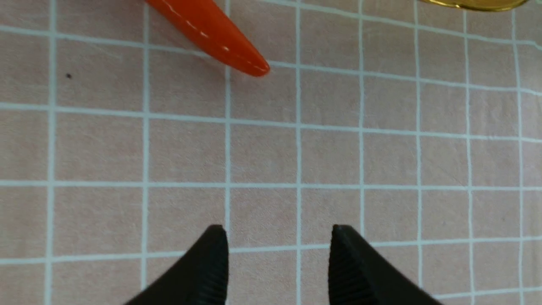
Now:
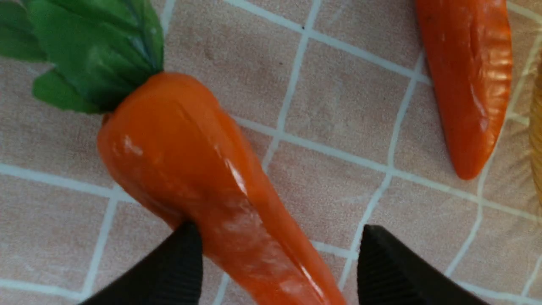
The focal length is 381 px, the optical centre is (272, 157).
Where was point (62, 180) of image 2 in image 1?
out of view
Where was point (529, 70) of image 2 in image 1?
out of view
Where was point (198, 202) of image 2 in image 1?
out of view
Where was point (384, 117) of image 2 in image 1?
out of view
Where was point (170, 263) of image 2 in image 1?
on the gripper
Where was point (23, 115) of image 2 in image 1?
out of view
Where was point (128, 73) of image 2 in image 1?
out of view
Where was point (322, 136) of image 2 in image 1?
out of view
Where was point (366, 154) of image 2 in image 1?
out of view
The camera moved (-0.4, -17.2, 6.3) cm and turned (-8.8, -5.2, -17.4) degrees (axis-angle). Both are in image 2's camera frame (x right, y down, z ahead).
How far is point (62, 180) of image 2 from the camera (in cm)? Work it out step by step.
Match in image 1: out of view, so can't triangulate
Depth by eye ≈ 13.3 cm
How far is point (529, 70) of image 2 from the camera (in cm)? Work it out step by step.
Match in image 1: out of view, so can't triangulate
Depth by eye ≈ 16.5 cm
